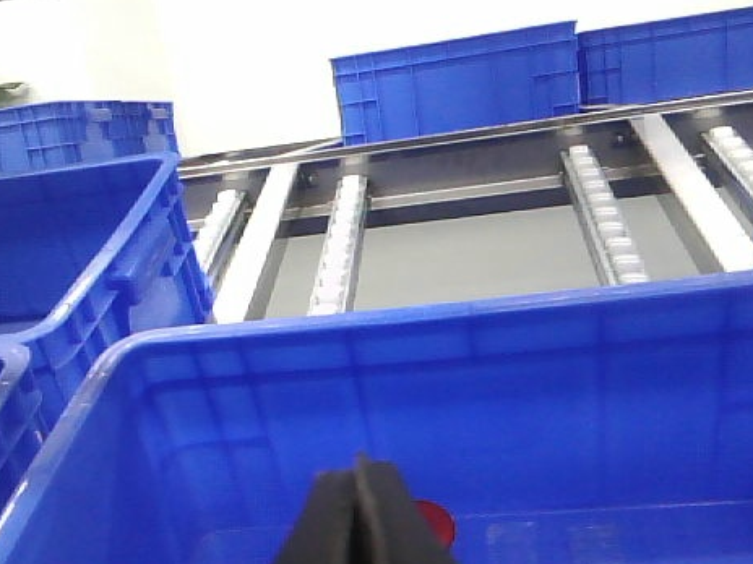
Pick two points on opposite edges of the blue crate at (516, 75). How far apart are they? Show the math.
Physical span ≈ 42.0 cm
Opposite edges: (339, 103), (575, 66)
Span in the image = √((575 − 339)² + (103 − 66)²) = 239 px
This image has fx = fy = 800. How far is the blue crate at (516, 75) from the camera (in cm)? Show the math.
Depth = focal length × physical span ÷ span in the image = 800 × 42.0 ÷ 239 = 140.6 cm
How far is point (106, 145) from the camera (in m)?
1.70
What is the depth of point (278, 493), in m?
0.53
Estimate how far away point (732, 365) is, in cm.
44.7
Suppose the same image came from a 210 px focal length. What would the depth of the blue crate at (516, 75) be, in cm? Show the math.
Depth = focal length × physical span ÷ span in the image = 210 × 42.0 ÷ 239 = 36.9 cm
